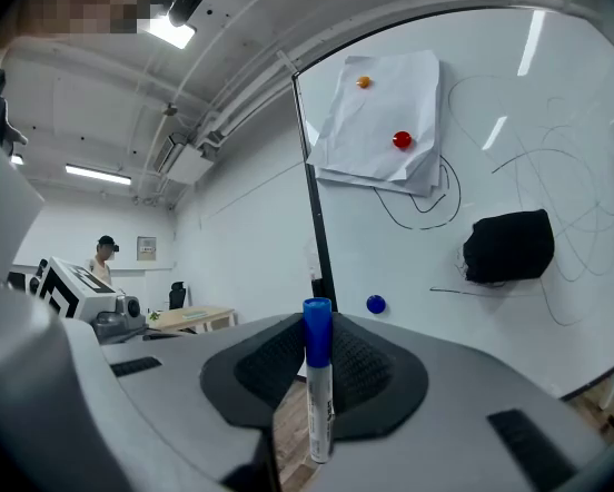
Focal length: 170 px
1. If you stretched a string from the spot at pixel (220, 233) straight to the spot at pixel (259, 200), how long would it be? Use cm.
~92.3 centimeters
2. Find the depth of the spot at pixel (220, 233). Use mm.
~2321 millimeters
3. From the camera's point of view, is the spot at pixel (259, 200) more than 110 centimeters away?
yep
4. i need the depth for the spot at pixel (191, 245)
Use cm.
~299.6 centimeters
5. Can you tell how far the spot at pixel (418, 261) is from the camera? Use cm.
~21.1 centimeters
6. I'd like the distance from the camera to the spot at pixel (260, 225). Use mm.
~1817 millimeters
